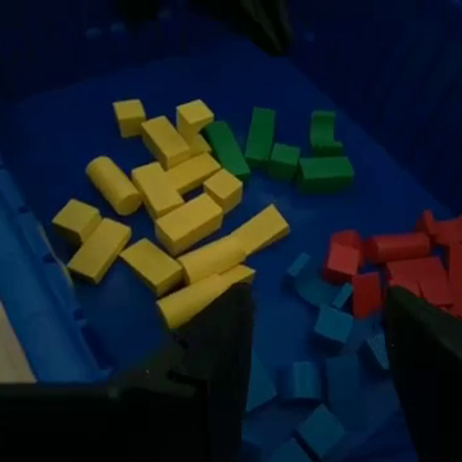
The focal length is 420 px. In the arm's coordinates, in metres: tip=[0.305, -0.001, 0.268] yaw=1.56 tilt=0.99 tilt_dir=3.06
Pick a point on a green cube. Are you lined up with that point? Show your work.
Green cube: at (285, 158)
Going straight down, the gripper lands at: (249, 454)
Gap right in the image ≈ 0.026 m
Gap up in the image ≈ 0.297 m
Image right, in the arm's axes = (cos(yaw), sin(yaw)) = (cos(1.56), sin(1.56)) = (0.011, 1.000)
Image up, in the arm's axes = (-sin(yaw), cos(yaw)) = (-1.000, 0.011)
Move = gap right × image right + gap up × image up = 0.026 × (0.011, 1.000) + 0.297 × (-1.000, 0.011) = (-0.297, 0.029) m
New position = tip + move = (0.305, -0.001) + (-0.297, 0.029) = (0.008, 0.028) m
Length of the move = √((-0.297)² + 0.029²) = 0.298 m
Lined up (within 0.02 m)? 0.298 ≥ 0.02, so no
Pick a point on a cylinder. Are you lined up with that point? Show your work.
Cylinder: at (111, 180)
Going straight down, the gripper lands at: (249, 454)
Gap right in the image ≈ -0.153 m
Gap up in the image ≈ 0.235 m
Image right, in the arm's axes = (cos(yaw), sin(yaw)) = (cos(1.56), sin(1.56)) = (0.011, 1.000)
Image up, in the arm's axes = (-sin(yaw), cos(yaw)) = (-1.000, 0.011)
Move = gap right × image right + gap up × image up = -0.153 × (0.011, 1.000) + 0.235 × (-1.000, 0.011) = (-0.237, -0.150) m
New position = tip + move = (0.305, -0.001) + (-0.237, -0.150) = (0.068, -0.151) m
Length of the move = √((-0.237)² + (-0.150)²) = 0.280 m
Lined up (within 0.02 m)? 0.280 ≥ 0.02, so no
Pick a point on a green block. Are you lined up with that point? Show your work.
Green block: at (262, 128)
Going straight down, the gripper lands at: (249, 454)
Gap right in the image ≈ -0.003 m
Gap up in the image ≈ 0.344 m
Image right, in the arm's axes = (cos(yaw), sin(yaw)) = (cos(1.56), sin(1.56)) = (0.011, 1.000)
Image up, in the arm's axes = (-sin(yaw), cos(yaw)) = (-1.000, 0.011)
Move = gap right × image right + gap up × image up = -0.003 × (0.011, 1.000) + 0.344 × (-1.000, 0.011) = (-0.344, 0.001) m
New position = tip + move = (0.305, -0.001) + (-0.344, 0.001) = (-0.039, 0.000) m
Length of the move = √((-0.344)² + 0.001²) = 0.344 m
Lined up (within 0.02 m)? 0.344 ≥ 0.02, so no
